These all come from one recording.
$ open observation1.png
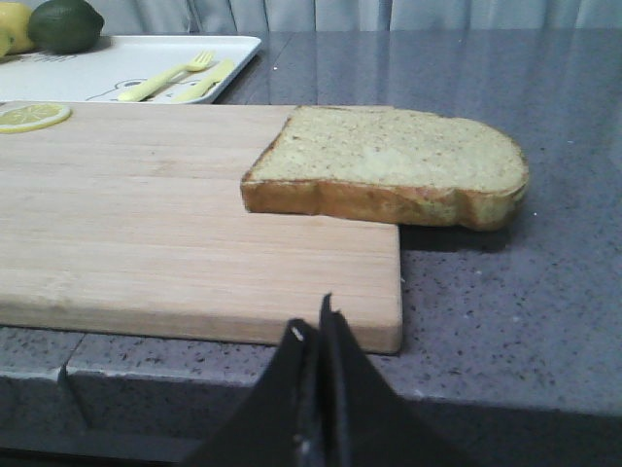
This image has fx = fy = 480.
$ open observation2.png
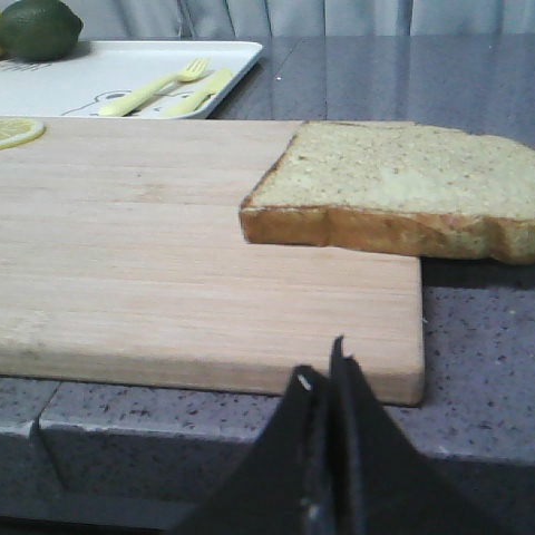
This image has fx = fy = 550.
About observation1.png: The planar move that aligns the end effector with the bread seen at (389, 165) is 0.039 metres right and 0.010 metres up.
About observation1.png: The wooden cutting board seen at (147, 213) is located 0.165 metres from the end effector's fingertips.
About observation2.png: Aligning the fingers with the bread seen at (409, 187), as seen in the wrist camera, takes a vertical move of 0.010 metres up.
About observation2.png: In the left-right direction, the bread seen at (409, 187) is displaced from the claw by 0.039 metres right.
